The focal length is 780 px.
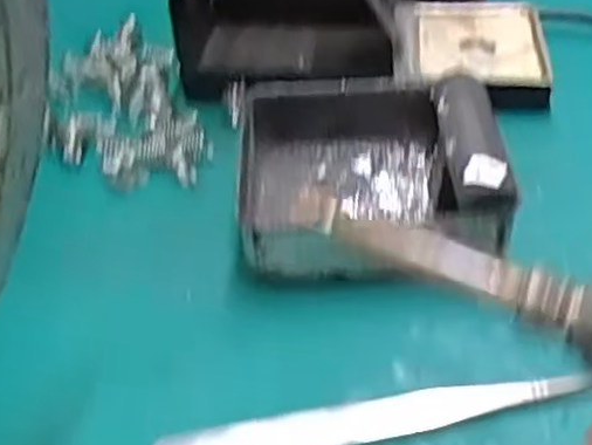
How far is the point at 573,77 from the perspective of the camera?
377 mm

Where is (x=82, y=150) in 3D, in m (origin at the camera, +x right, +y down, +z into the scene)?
(-0.084, -0.029, 0.319)

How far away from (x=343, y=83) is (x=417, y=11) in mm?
97

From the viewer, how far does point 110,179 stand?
1.013 feet

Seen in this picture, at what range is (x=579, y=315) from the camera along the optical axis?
150mm

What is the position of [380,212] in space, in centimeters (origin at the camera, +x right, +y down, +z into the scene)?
(3.2, -0.4, 29.2)

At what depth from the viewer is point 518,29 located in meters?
0.36

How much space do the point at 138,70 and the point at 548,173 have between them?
0.22 m

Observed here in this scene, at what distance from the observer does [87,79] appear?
0.36 meters

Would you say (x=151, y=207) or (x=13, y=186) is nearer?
(x=13, y=186)

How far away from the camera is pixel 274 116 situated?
312mm

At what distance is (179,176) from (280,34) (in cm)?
11.8

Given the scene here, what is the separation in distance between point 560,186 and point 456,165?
181mm

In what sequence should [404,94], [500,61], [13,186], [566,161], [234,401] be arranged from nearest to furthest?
[13,186] → [234,401] → [404,94] → [500,61] → [566,161]

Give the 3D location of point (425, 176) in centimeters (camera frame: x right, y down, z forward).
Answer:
(5.0, -1.8, 30.3)

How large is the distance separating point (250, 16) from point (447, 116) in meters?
0.15

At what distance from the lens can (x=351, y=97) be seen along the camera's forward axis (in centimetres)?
30.4

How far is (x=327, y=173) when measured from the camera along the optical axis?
307mm

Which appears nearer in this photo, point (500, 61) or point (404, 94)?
point (404, 94)

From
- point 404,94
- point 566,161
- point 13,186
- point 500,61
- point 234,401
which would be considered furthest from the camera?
point 566,161

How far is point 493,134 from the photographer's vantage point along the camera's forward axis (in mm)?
265

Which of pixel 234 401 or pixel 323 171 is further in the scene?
pixel 323 171

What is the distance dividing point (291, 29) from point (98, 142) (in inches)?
4.91
